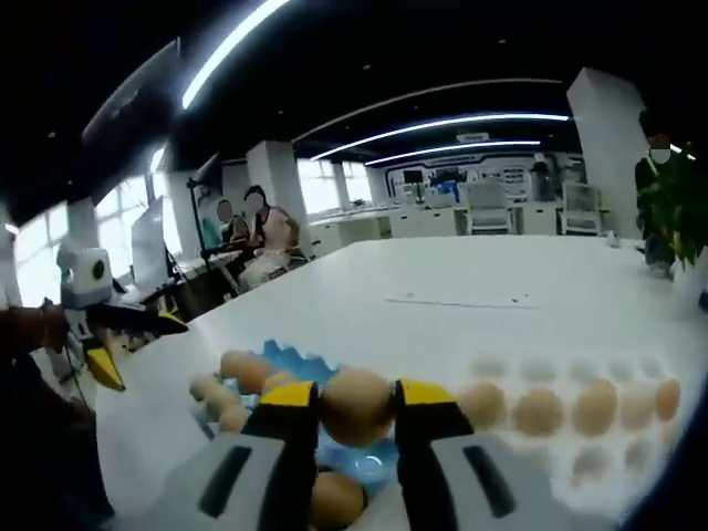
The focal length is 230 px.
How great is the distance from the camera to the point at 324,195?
5673 mm

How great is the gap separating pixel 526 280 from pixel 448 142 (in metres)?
6.39

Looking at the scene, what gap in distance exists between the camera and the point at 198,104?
185.9 cm

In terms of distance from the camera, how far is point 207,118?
7.503 ft

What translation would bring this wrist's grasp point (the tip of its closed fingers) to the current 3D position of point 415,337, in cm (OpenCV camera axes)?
(7.0, 3.5, 18.1)

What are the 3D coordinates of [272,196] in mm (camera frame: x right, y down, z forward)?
(-1542, -1414, 3885)

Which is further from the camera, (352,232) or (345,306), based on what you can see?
(352,232)

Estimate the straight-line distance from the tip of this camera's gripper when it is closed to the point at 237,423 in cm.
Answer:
12.0

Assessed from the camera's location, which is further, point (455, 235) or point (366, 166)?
point (366, 166)

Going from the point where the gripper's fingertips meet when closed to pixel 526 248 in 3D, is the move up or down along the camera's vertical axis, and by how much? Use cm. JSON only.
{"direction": "up", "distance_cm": 13.4}

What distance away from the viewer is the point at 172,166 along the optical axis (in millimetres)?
3017

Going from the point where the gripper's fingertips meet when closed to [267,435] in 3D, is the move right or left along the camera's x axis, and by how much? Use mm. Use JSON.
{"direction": "left", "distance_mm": 39}

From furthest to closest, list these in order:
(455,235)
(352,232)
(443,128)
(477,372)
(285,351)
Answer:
(443,128), (352,232), (455,235), (285,351), (477,372)

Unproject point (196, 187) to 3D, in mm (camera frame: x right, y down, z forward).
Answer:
(-1352, -725, 1512)

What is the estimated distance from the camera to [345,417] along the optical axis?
3.46 inches

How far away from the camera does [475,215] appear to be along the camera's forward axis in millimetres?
2123

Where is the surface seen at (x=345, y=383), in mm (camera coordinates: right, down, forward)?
(-6, 54, 105)

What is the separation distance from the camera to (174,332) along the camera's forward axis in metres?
0.23

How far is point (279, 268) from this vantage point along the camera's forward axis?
2018 mm

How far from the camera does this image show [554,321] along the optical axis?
0.803 feet

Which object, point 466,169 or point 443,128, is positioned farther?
point 466,169

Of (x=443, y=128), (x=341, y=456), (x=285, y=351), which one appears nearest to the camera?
(x=341, y=456)

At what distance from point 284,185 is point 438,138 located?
4.26 metres

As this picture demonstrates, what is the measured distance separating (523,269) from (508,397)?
1.385ft

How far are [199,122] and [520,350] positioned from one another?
157.28 inches

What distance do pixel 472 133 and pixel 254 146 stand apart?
17.226ft

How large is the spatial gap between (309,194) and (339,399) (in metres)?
5.71
